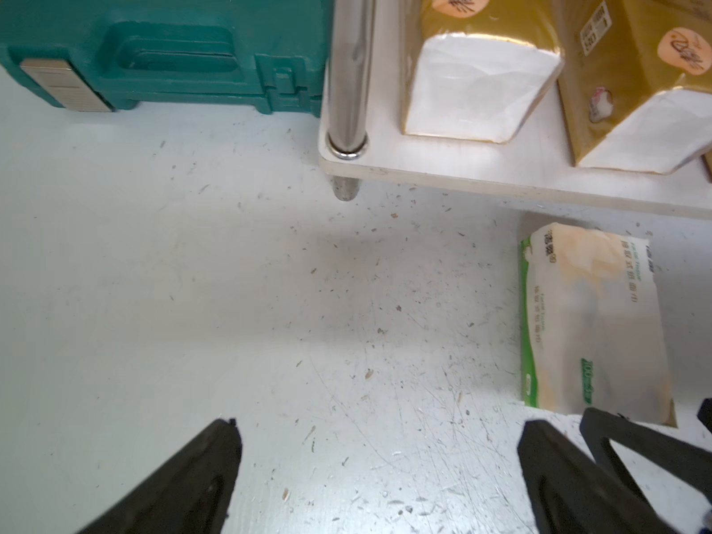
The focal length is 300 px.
Question: Compute the depth of the point at 294,200 in camera coordinates. In cm, please. Tell me briefly.
Answer: About 27.1cm.

Question: the depth at the point at 42,217, in cm? Tell me briefly.
Answer: Roughly 25.6cm from the viewpoint.

Question: how far away is the point at 544,239 from the point at 633,305
In cm, please. Tell me briefly.
Answer: Approximately 7.7cm.

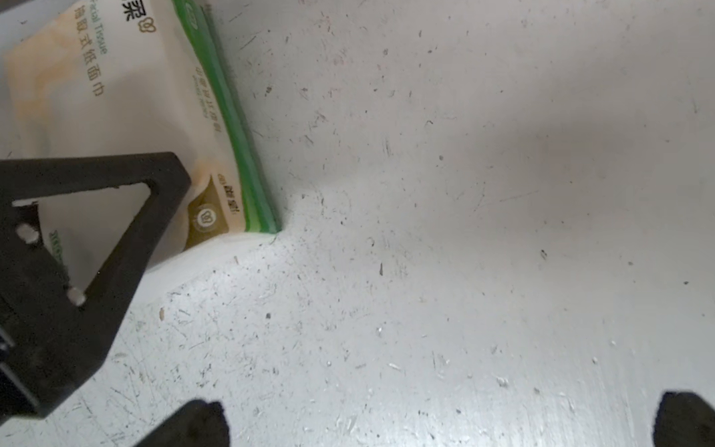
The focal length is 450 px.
Question: Compute the depth of the point at 276,273 in camera coordinates. In cm, please. Tell me briefly.
Answer: About 25.2cm.

Question: the depth at the point at 368,211, in cm? Tell me briefly.
Answer: Roughly 23.2cm from the viewpoint.

Question: how far away is the point at 466,98 from the point at 368,211
In cm, please. Tell me briefly.
Answer: Approximately 7.2cm.

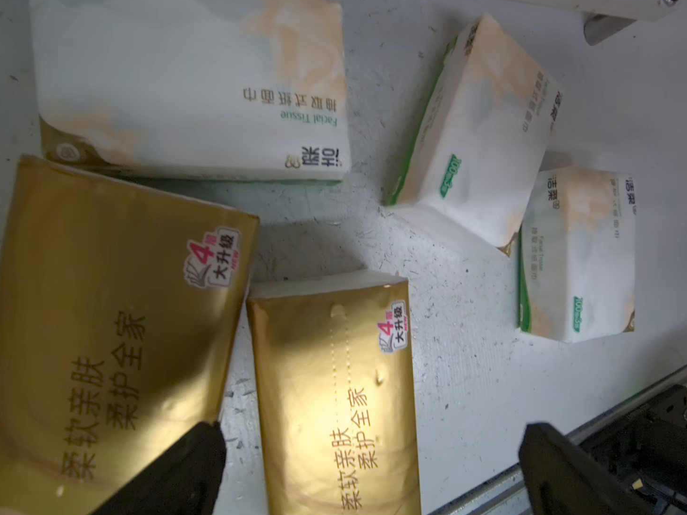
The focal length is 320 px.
Question: Compute the depth of the point at 349,298 in camera coordinates. In cm, please. Tell me briefly.
Answer: About 15.8cm.

Question: the depth at the point at 360,100, in cm? Tell me briefly.
Answer: Roughly 23.4cm from the viewpoint.

Question: how far away is the point at 360,100 from the point at 516,314
In cm, please. Tell me briefly.
Answer: Approximately 22.4cm.

